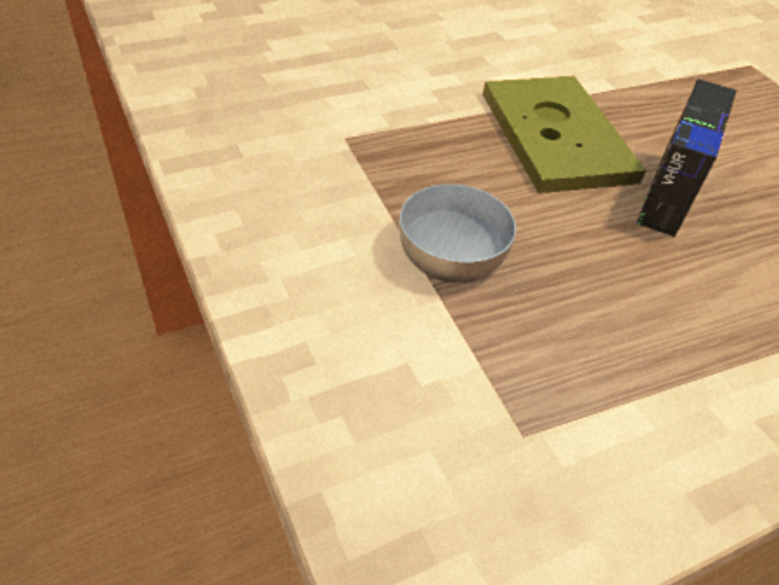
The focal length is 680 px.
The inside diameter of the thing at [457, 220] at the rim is 74 millimetres.
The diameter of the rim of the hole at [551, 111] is 30 millimetres.
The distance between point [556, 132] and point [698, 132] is 119 millimetres.
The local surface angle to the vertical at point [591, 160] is 90°.
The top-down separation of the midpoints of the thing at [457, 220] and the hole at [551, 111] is 182 millimetres.
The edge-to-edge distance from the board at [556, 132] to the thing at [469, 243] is 58 millimetres.
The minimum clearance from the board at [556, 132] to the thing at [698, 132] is 7 millimetres.
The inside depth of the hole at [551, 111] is 6 millimetres.
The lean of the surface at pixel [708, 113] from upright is 90°.
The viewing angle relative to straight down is 43°.
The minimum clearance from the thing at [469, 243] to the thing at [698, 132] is 103 millimetres.
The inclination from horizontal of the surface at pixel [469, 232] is 0°.
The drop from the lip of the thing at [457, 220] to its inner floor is 20 millimetres.
